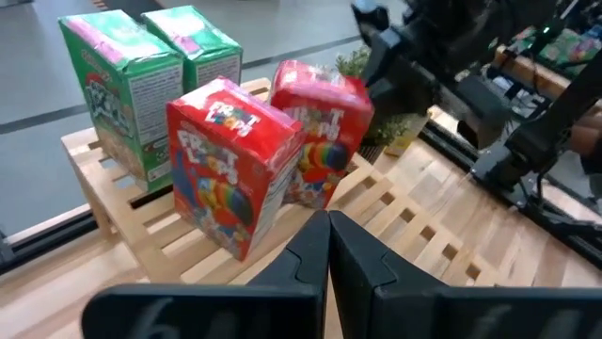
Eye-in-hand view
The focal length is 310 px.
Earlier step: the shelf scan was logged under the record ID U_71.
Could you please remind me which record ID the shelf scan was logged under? U_71
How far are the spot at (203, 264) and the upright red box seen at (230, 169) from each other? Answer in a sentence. The spot at (203, 264) and the upright red box seen at (230, 169) are 10 cm apart.
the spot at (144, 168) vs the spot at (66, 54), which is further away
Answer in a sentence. In terms of distance to the camera, between the spot at (144, 168) and the spot at (66, 54) the larger belongs to the spot at (66, 54).
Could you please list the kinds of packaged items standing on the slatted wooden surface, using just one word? Boxes
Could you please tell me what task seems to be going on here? Handling boxes on a wooden rack
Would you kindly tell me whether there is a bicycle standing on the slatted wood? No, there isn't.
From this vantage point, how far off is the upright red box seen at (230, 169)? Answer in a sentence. Relative to the camera, the upright red box seen at (230, 169) sits at a depth of 17 cm.
